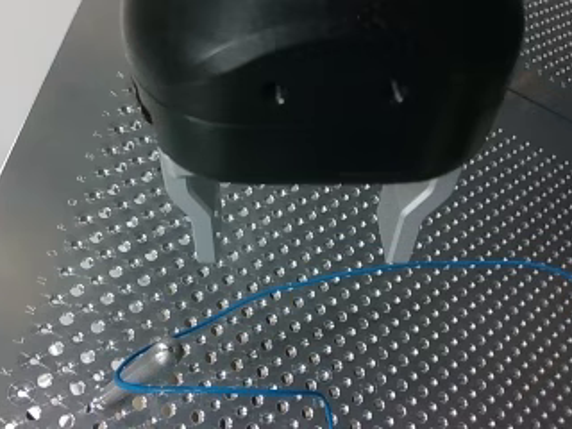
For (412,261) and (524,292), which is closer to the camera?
(412,261)

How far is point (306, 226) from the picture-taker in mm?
456

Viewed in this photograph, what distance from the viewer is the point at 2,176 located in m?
0.363

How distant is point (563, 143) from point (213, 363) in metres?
0.513

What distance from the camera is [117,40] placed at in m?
0.448

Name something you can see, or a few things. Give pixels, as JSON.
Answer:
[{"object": "short metal post", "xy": [143, 369]}, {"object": "thin blue cable", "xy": [374, 269]}]

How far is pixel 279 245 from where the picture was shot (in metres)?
0.438

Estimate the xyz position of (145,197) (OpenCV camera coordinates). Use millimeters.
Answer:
(-105, -13, 403)

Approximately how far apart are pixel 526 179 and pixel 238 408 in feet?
1.357

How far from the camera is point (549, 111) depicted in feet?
2.227

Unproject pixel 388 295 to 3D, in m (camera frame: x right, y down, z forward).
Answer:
(0.087, 0.069, 0.465)

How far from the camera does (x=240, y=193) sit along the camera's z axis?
17.34 inches

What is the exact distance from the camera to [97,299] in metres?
0.358

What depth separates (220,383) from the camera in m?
0.373

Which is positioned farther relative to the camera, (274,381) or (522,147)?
(522,147)

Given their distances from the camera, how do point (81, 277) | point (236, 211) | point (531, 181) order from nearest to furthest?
point (81, 277)
point (236, 211)
point (531, 181)

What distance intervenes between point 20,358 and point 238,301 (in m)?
0.151

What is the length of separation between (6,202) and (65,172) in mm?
45
